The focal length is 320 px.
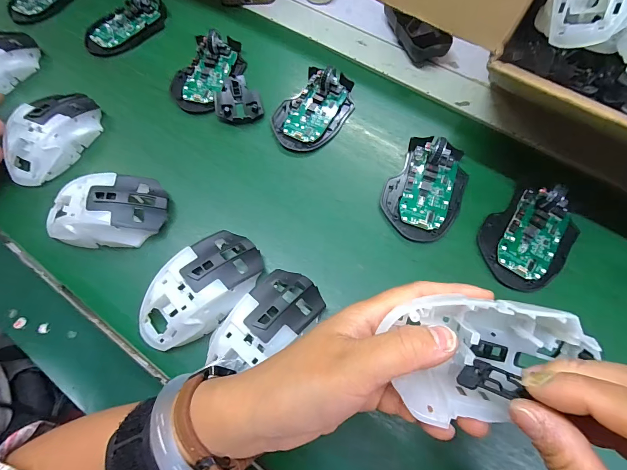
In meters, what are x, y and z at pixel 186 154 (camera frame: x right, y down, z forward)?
(-0.138, -0.088, 0.347)

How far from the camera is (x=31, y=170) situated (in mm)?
320

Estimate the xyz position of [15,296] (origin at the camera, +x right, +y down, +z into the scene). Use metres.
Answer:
(-0.264, 0.055, 0.283)

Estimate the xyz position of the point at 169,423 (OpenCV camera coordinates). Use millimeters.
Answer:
(-79, 103, 175)

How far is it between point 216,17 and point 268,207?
307 millimetres

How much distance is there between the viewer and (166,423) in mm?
175

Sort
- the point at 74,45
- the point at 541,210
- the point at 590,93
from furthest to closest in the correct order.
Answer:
the point at 74,45 > the point at 541,210 > the point at 590,93

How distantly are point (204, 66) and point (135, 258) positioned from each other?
0.241 m

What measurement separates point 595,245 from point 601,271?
0.085ft

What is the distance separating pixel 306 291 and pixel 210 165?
0.581ft

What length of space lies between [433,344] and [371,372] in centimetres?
3.2

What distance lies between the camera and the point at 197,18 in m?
0.435

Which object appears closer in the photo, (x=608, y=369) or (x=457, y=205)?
(x=608, y=369)

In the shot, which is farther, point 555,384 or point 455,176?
point 455,176

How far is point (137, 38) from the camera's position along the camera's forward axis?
0.415 metres

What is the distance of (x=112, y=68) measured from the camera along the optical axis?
15.26 inches

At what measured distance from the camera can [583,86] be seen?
0.268 metres

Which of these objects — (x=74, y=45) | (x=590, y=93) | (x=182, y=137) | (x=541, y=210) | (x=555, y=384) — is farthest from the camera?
(x=74, y=45)

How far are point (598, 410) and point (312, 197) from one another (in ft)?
0.836

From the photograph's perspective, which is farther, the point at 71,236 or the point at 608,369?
the point at 71,236

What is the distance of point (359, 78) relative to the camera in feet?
1.272

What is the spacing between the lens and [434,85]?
15.15 inches

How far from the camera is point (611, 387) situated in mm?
116
